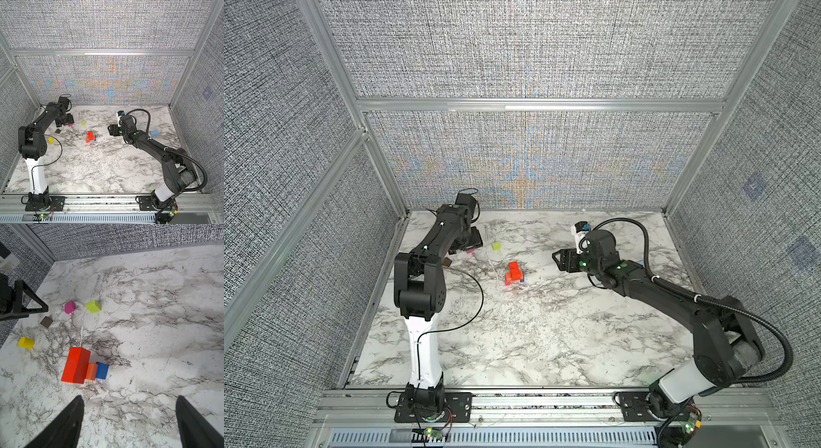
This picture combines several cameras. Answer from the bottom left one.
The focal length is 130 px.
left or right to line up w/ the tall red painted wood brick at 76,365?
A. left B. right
A
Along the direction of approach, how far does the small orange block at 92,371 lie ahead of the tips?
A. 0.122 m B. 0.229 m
A
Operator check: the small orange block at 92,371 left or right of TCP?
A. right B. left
B
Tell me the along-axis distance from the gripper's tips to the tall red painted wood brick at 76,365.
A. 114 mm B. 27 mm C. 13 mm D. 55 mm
A
